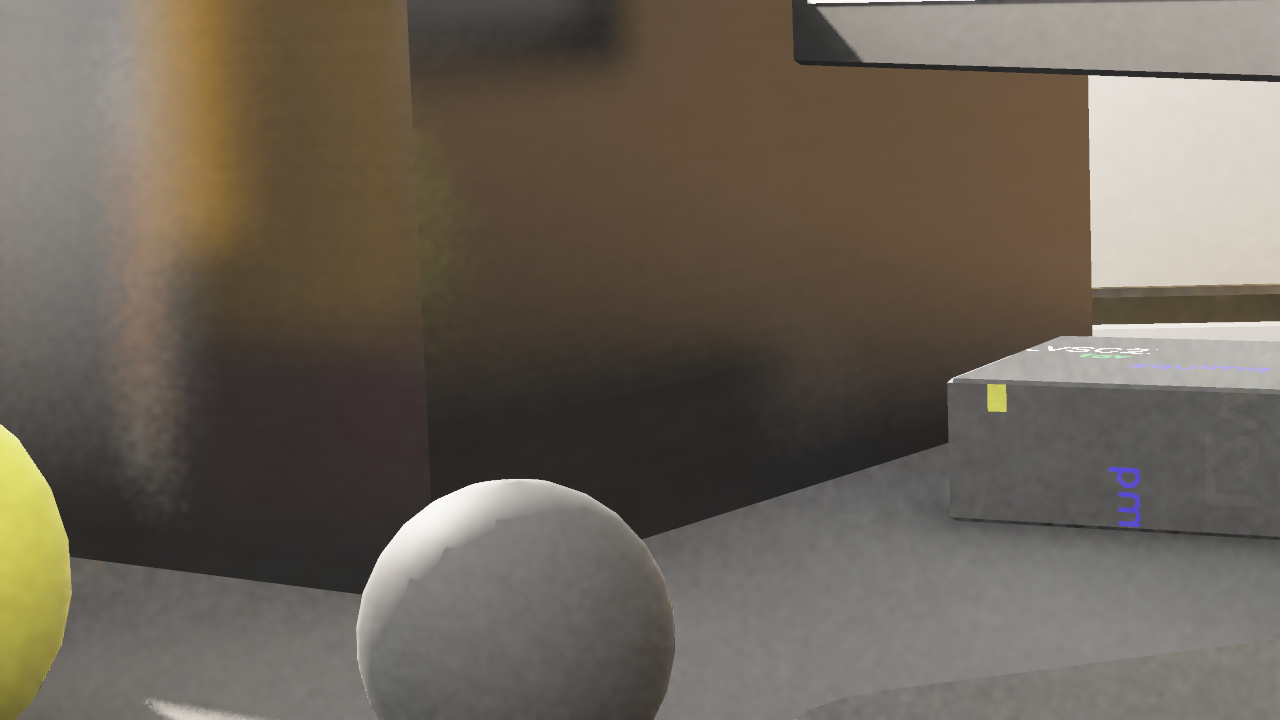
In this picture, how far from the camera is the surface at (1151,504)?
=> 0.527 meters
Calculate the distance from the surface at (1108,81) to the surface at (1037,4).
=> 1.108 meters
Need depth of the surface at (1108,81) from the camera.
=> 1.527 meters
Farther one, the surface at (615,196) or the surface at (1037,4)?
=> the surface at (615,196)
